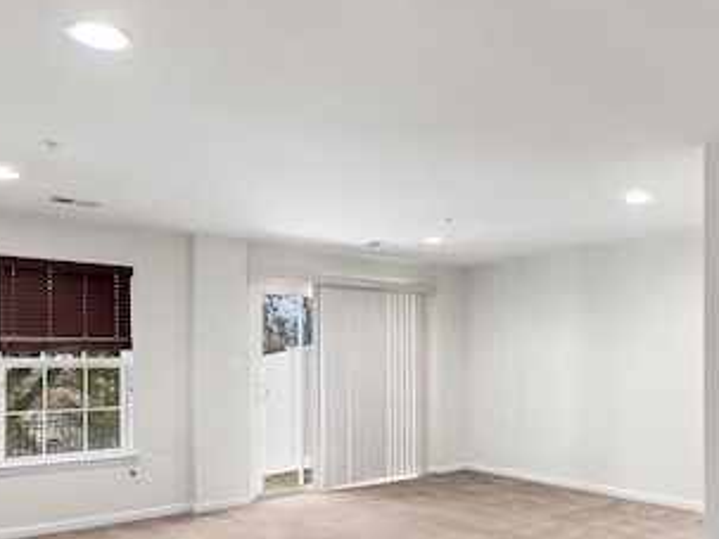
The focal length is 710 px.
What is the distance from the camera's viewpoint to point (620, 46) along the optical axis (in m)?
2.38

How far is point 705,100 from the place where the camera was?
111 inches

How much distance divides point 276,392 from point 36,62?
4.75 metres

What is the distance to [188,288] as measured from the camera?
256 inches

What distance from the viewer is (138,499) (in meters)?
6.10

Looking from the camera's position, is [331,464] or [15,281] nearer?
[15,281]

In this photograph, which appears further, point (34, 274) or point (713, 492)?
point (34, 274)

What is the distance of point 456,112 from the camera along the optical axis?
10.2ft

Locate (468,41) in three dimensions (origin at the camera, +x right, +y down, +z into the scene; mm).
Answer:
(383, -763, 2426)

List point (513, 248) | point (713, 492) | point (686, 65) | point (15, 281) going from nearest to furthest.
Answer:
point (686, 65)
point (713, 492)
point (15, 281)
point (513, 248)

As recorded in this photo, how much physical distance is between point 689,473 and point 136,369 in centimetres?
470

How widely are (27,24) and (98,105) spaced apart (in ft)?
2.56

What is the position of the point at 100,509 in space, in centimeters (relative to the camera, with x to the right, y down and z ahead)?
(-198, 191, 594)

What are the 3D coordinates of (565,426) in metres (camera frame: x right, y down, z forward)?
(2.09, 1.58, 6.79)

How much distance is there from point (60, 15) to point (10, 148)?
1803 mm

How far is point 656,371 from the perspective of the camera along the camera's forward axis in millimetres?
5933

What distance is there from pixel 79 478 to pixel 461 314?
418 cm

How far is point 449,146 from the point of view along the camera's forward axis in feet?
11.8

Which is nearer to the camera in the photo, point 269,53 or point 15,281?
point 269,53

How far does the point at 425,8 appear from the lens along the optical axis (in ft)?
7.29

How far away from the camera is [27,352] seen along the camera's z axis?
5.81 metres

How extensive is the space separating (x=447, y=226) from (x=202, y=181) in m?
2.05

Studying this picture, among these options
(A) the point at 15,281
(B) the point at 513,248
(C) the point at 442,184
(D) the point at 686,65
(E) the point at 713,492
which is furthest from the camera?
(B) the point at 513,248
